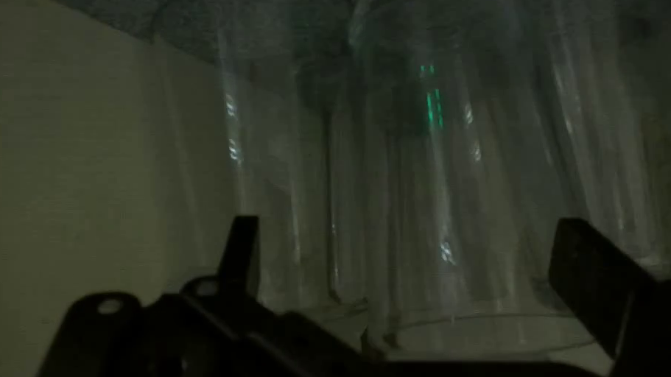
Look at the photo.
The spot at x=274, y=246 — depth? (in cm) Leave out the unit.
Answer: 22.4
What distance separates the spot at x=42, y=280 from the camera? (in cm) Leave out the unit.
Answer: 16.5
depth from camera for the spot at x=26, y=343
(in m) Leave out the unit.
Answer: 0.158
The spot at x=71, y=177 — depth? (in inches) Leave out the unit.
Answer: 7.1
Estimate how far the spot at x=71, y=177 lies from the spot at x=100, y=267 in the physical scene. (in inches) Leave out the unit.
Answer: 1.3
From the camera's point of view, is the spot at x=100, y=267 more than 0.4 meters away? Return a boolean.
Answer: False
